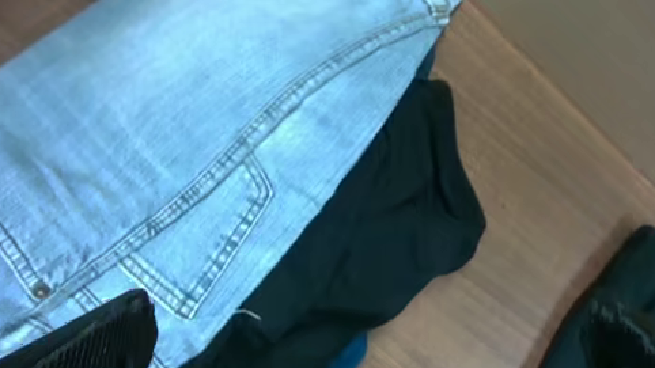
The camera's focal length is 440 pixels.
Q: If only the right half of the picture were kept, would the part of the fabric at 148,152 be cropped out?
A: yes
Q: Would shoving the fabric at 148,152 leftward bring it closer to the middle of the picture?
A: no
